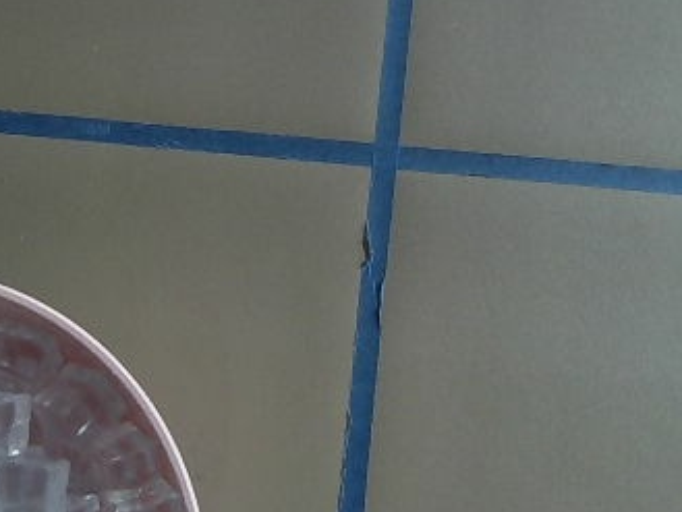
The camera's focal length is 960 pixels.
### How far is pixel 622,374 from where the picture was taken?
Estimated at 0.404 m.

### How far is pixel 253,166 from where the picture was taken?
Estimated at 0.402 m.

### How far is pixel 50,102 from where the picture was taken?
Estimated at 0.399 m.

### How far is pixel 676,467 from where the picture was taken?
Estimated at 0.403 m.

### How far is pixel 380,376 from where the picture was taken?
Estimated at 0.398 m.

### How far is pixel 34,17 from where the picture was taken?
Estimated at 0.401 m.

